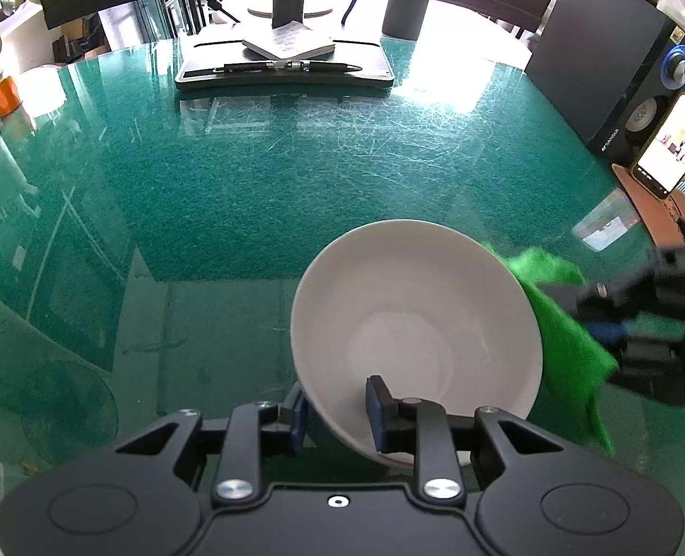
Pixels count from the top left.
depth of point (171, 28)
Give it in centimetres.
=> It's about 154.6 centimetres away.
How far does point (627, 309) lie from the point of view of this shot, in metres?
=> Looks like 0.127 metres.
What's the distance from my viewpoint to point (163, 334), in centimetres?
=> I'd estimate 18.0 centimetres.
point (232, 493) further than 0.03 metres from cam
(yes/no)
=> Yes.
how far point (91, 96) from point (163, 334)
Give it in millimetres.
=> Straight line: 335 millimetres.
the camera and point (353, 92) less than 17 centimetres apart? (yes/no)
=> No.
